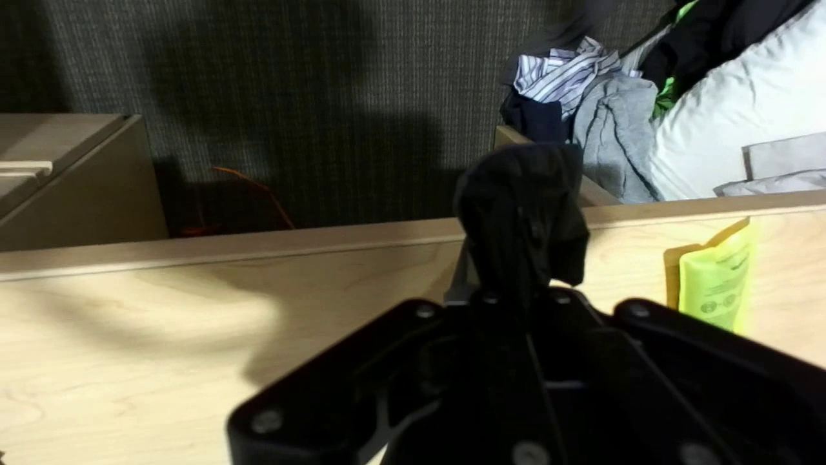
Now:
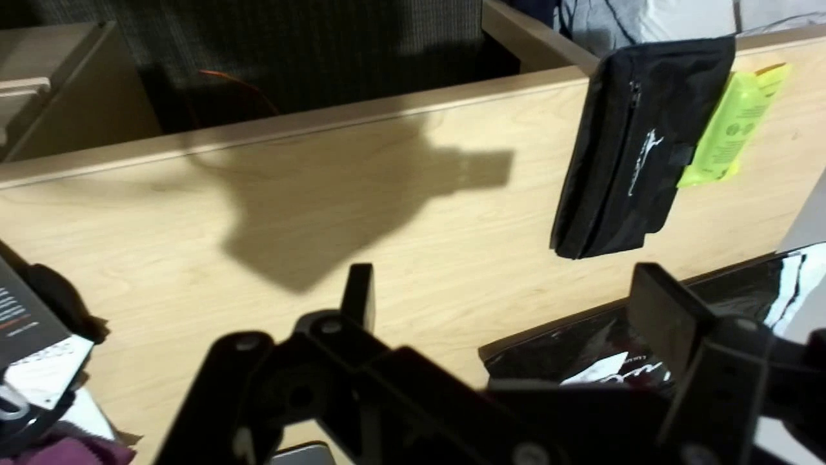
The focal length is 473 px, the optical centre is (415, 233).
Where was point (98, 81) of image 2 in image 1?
[106, 169]
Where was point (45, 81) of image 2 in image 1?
[48, 165]
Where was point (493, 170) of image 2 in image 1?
hidden
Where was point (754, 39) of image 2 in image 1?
[783, 197]
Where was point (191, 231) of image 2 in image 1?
[126, 355]
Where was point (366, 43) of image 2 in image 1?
[380, 156]
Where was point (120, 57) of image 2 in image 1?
[137, 148]
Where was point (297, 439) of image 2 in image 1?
out of view
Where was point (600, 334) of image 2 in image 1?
out of view
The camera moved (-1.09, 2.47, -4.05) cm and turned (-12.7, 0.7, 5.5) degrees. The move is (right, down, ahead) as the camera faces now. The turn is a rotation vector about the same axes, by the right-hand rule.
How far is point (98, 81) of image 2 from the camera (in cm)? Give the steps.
Same point in image 1: (106, 169)
Lens distortion: small
Without the rotation = (106, 169) rotated by (12.7, -0.7, -5.5) degrees = (72, 89)
Disparity in x = 72 − 98 = -26 px
Pixels from centre = 72 − 415 = -343 px
Depth = (focal length × move right − pixels from centre × move ahead) / disparity = (473 × (-1.09) − (-343) × (-4.05)) / (-26) = (-515.57 − 1389.15) / (-26) = -1904.72 / (-26) = 73.3 cm
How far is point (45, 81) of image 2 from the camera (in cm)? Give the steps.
Same point in image 1: (48, 165)
Lens distortion: small
Without the rotation = (48, 165) rotated by (12.7, -0.7, -5.5) degrees = (9, 91)
Disparity in x = 9 − 45 = -36 px
Pixels from centre = 9 − 415 = -406 px
Depth = (focal length × move right − pixels from centre × move ahead) / disparity = (473 × (-1.09) − (-406) × (-4.05)) / (-36) = (-515.57 − 1644.3) / (-36) = -2159.87 / (-36) = 60.0 cm
